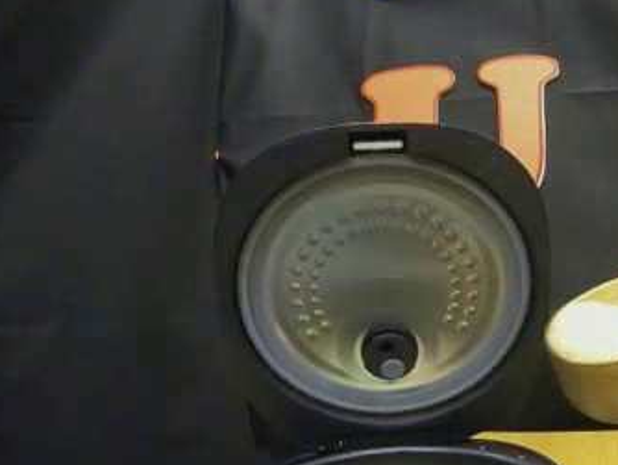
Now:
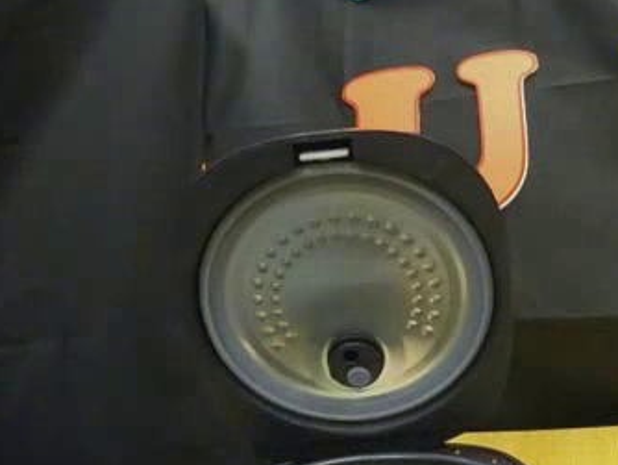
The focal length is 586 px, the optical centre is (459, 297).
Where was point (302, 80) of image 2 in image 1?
[322, 73]
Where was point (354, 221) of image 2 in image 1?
[400, 213]
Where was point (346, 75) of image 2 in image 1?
[367, 70]
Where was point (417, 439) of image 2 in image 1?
[444, 434]
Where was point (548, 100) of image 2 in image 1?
[567, 107]
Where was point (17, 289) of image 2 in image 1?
[22, 270]
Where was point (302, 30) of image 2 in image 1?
[324, 23]
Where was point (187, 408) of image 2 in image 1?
[187, 397]
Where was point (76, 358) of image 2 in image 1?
[79, 342]
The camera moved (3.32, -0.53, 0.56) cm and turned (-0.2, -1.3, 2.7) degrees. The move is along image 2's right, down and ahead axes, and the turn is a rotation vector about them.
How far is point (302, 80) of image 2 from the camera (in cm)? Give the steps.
In image 1: (322, 73)
Lens distortion: too large to triangulate
Estimated depth ~ 86.8 cm
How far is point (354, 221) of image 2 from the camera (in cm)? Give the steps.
In image 1: (400, 213)
Lens distortion: too large to triangulate
Estimated depth ~ 34.8 cm
